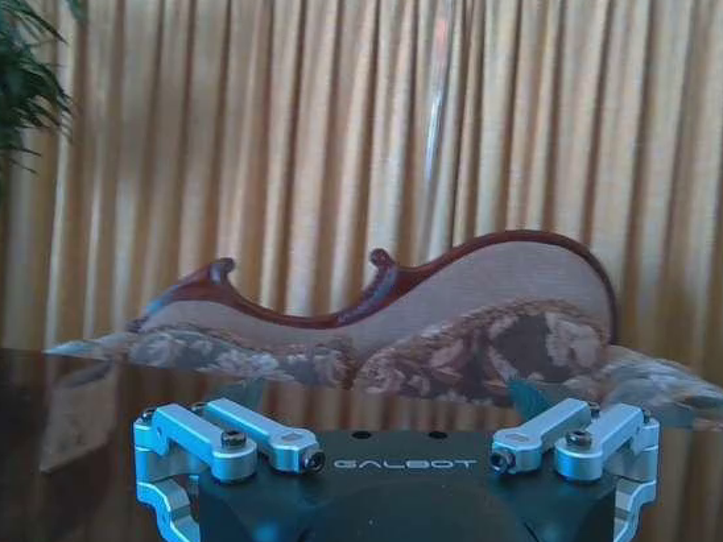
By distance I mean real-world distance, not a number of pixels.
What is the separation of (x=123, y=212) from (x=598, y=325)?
213.3 cm

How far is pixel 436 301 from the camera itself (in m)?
1.742

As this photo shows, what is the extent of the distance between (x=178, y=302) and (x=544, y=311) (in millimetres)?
1245

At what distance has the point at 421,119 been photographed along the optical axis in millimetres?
2301

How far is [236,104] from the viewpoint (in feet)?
7.887

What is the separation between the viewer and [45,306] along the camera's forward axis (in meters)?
2.520

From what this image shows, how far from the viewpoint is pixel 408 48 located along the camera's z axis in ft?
7.492

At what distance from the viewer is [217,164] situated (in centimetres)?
243.4

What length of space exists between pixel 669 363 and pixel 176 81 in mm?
2308

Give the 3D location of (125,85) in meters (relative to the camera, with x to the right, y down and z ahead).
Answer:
(-1.128, -0.892, 2.451)

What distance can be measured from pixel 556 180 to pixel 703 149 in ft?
2.069

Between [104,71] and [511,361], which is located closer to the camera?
[511,361]

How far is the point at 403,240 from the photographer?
7.620ft

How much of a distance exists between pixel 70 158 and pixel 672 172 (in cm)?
278.1

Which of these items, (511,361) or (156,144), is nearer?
(511,361)

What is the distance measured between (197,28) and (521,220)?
175.4cm

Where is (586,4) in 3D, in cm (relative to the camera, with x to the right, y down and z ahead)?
(99.0, -117.4, 224.2)

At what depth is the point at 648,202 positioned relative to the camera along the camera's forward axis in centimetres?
223.4

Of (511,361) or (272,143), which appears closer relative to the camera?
(511,361)

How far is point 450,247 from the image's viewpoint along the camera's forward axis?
2.303 m

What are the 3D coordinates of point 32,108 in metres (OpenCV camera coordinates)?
(-1.291, -0.637, 2.002)
